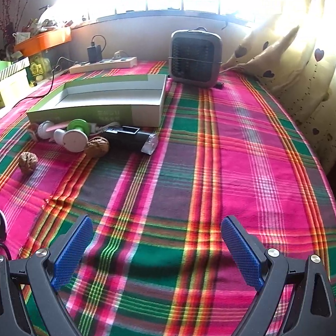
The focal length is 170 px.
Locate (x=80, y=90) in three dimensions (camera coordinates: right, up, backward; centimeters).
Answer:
(-19.6, 18.1, -32.8)

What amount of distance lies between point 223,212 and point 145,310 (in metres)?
0.107

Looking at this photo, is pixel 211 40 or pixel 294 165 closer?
pixel 294 165

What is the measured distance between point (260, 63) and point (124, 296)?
2.131ft

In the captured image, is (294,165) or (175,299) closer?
(175,299)

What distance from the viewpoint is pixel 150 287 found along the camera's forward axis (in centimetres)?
10.3

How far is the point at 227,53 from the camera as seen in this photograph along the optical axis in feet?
1.681

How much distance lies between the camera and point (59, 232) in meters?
0.126

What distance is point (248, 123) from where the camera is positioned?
0.261 metres

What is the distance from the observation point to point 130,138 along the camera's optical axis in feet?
0.620

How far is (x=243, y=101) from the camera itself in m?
0.326

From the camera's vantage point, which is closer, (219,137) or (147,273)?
(147,273)

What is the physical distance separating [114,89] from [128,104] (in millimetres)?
161

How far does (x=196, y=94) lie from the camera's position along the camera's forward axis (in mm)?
326

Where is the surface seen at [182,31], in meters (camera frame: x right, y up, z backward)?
(0.039, 0.297, -0.284)

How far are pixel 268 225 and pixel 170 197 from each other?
0.102m

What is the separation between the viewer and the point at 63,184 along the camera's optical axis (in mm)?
164
